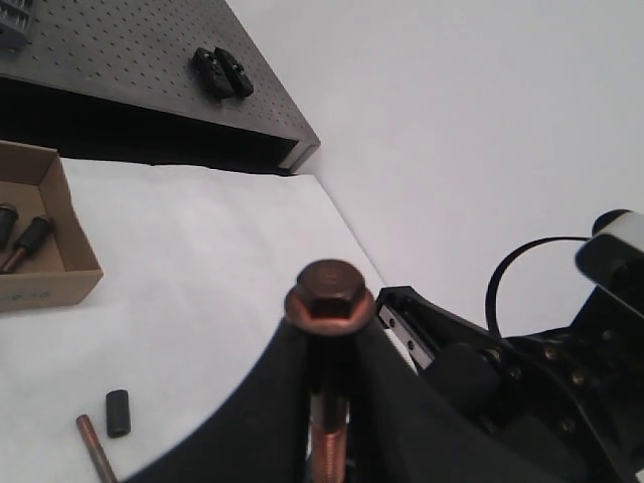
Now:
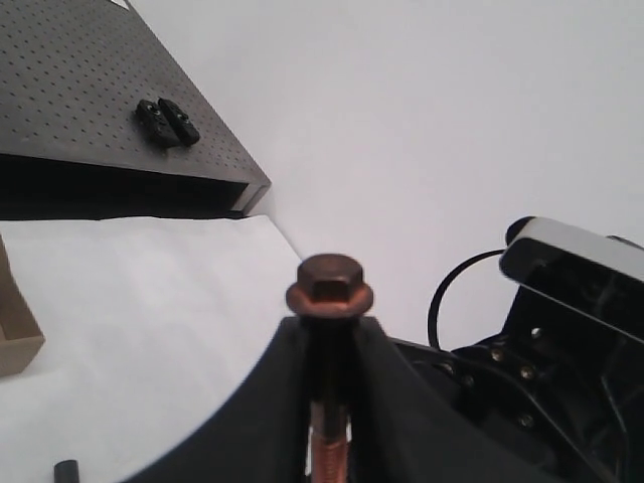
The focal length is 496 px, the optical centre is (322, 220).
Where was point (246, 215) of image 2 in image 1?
[293, 173]
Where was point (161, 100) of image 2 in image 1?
[217, 49]
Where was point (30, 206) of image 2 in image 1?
[90, 146]
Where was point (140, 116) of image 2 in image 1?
[197, 64]
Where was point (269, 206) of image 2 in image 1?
[316, 166]
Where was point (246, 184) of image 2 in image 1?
[295, 142]
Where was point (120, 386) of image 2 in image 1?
[169, 326]
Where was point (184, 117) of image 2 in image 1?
[239, 68]
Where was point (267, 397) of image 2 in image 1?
on the gripper
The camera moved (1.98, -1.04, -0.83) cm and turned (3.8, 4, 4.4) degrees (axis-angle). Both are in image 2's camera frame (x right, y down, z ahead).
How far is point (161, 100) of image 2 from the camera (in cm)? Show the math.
Same point in image 1: (217, 49)
Lens distortion: small
Without the rotation = (217, 49) rotated by (-3.8, -4, -4.4) degrees = (171, 92)
Disparity in x = 171 - 161 = 10 px
Pixels from centre = 171 - 322 = -151 px
Depth = (focal length * move right - pixels from centre * move ahead) / disparity = (496 * 1.98 - (-151) * (-0.83)) / 10 = (982.08 - 125.33) / 10 = 856.75 / 10 = 85.7 cm
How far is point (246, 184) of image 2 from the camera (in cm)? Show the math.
Same point in image 1: (295, 142)
Lens distortion: small
Without the rotation = (295, 142) rotated by (-3.8, -4, -4.4) degrees = (256, 179)
Disparity in x = 256 - 246 = 10 px
Pixels from centre = 256 - 322 = -66 px
Depth = (focal length * move right - pixels from centre * move ahead) / disparity = (496 * 1.98 - (-66) * (-0.83)) / 10 = (982.08 - 54.78) / 10 = 927.3 / 10 = 92.7 cm
